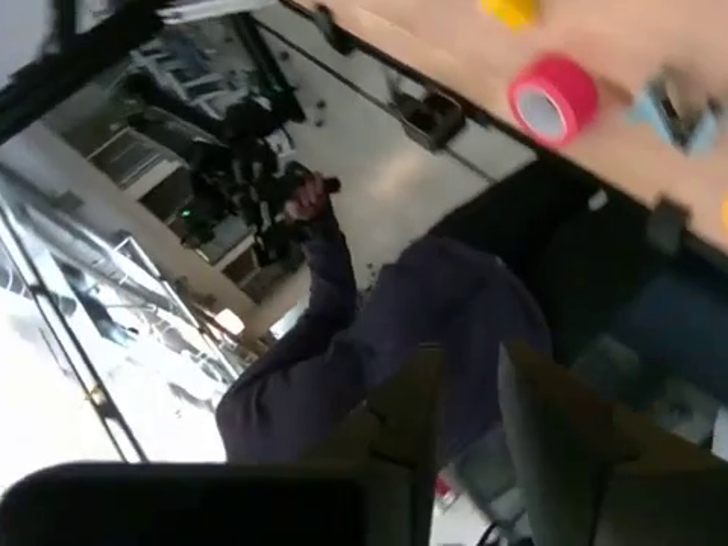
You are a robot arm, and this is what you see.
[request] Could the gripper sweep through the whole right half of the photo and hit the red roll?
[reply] yes
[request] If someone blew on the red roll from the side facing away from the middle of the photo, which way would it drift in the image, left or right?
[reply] left
